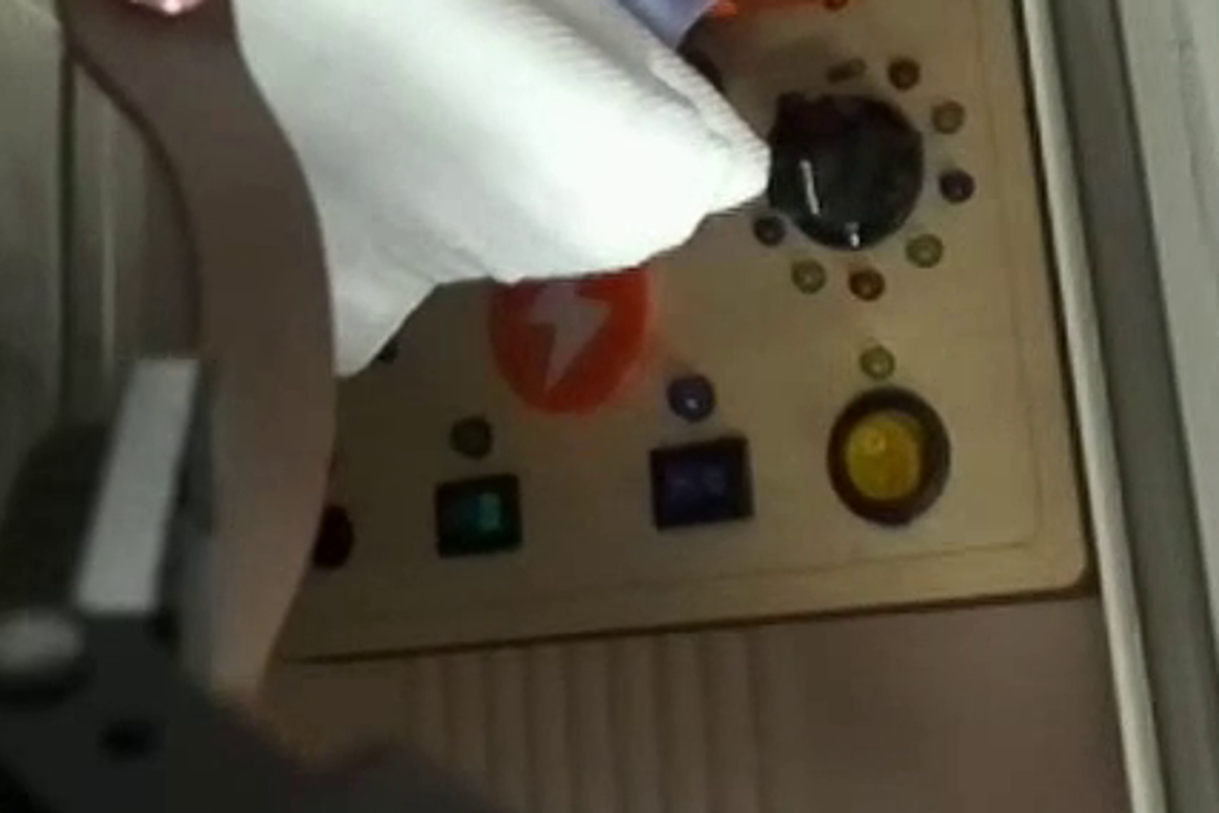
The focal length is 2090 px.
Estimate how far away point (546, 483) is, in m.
0.402
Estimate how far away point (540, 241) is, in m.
0.334
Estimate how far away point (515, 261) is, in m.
0.339
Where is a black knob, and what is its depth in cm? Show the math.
Location: (843, 138)
Opposite edges: (846, 95), (846, 246)
Span in the image = 246 - 95 = 151 px
Actual span ≈ 2.7 cm
Depth = focal length * actual span / span in the image = 2090 * 2.7 / 151 = 37.4 cm
